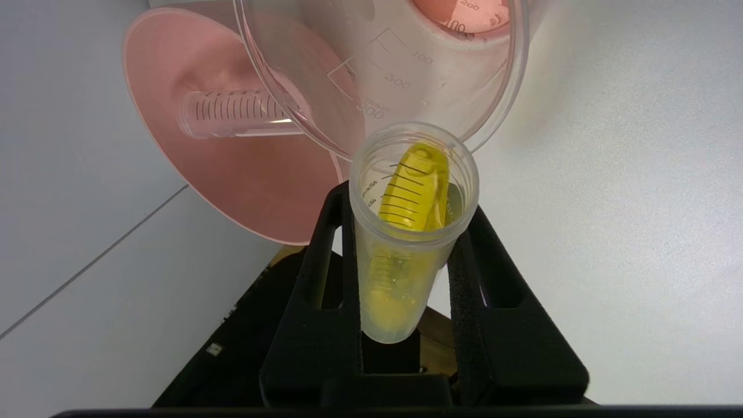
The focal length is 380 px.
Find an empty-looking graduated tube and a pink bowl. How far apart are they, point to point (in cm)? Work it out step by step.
Empty-looking graduated tube: pixel (238, 112), depth: about 22.7 cm
Pink bowl: pixel (264, 177), depth: about 28.0 cm
Gap across the image: about 3.6 cm
Depth gap = 28.0 - 22.7 = 5.3 cm
Total distance = sqrt(gap across the image^2 + depth gap^2) = sqrt(3.6^2 + 5.3^2) = 6.4 cm
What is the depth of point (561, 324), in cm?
29.5
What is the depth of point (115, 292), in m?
0.388
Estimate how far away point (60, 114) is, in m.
0.254
